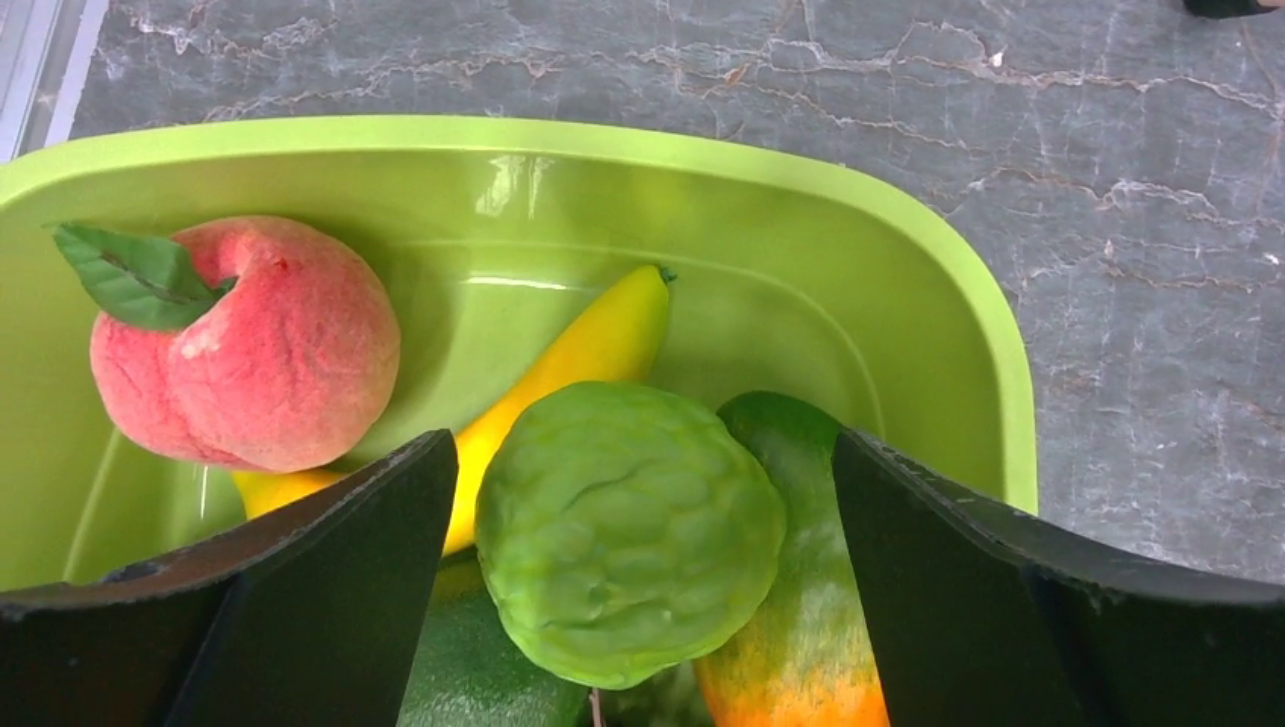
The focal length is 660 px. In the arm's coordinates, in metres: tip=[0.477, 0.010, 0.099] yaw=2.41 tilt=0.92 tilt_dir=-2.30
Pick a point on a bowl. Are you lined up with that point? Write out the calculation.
Bowl: pixel (841, 309)
Spot straight below the gripper: (644, 446)
Gap right in the picture ≈ 0.061 m
Gap up in the picture ≈ 0.037 m
Picture right, in the arm's axes = (cos(yaw), sin(yaw)) = (cos(2.41), sin(2.41)) = (-0.744, 0.668)
Picture up, in the arm's axes = (-sin(yaw), cos(yaw)) = (-0.668, -0.744)
Move = gap right · picture right + gap up · picture up = 0.061 · (-0.744, 0.668) + 0.037 · (-0.668, -0.744) = (-0.070, 0.013) m
Target = tip + move = (0.477, 0.010) + (-0.070, 0.013) = (0.407, 0.023) m
Distance to move = √((-0.070)² + 0.013²) = 0.071 m
Lined up (within 0.02 m)? 0.071 ≥ 0.02, so no
